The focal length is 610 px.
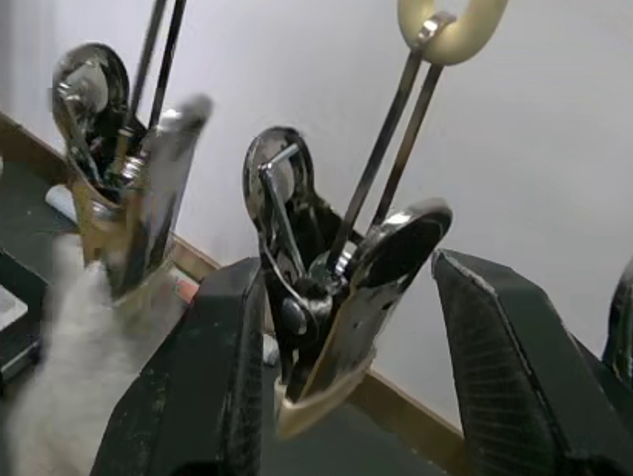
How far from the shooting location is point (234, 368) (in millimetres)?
73

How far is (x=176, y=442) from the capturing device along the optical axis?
64 millimetres

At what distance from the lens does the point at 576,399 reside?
0.218ft

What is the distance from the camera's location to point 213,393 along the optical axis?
69 mm

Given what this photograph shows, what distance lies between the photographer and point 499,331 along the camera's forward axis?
0.078 metres

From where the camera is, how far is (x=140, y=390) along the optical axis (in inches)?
2.80

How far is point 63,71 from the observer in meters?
0.190

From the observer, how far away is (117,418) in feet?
0.225

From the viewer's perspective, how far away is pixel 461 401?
0.304 feet
